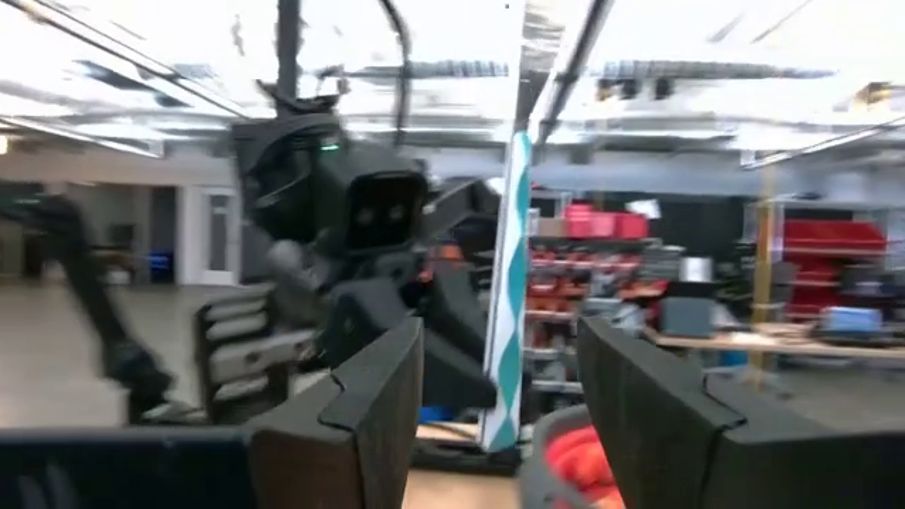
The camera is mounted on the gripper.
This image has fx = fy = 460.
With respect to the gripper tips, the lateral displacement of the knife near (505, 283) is 0.009 m right.
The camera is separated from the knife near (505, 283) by 0.176 m.
